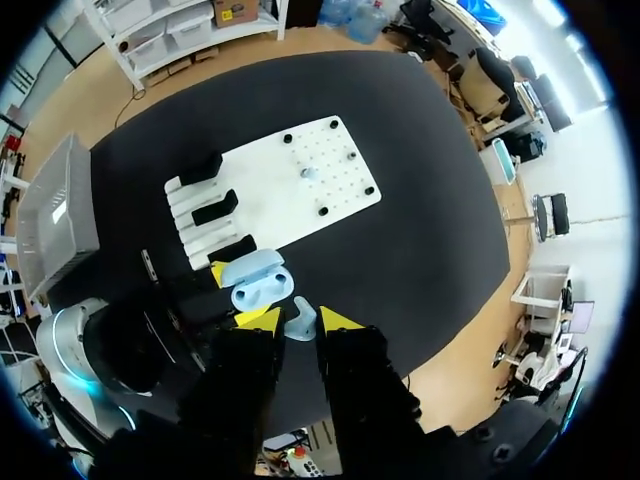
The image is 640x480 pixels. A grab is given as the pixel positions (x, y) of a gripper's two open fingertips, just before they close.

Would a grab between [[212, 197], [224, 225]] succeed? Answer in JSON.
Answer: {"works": true}

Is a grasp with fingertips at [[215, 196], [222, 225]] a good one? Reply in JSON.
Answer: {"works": true}

